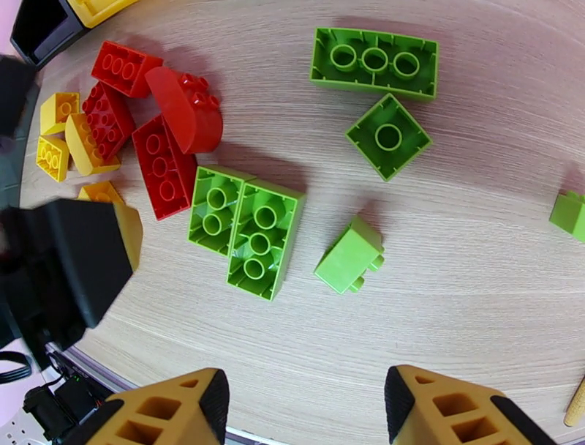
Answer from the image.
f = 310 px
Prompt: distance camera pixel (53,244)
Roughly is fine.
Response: 9 centimetres

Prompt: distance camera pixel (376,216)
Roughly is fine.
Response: 17 centimetres

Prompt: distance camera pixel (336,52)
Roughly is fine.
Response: 14 centimetres

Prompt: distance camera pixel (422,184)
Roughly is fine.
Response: 16 centimetres

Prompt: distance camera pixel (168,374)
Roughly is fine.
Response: 26 centimetres

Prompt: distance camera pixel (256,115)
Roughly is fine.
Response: 18 centimetres

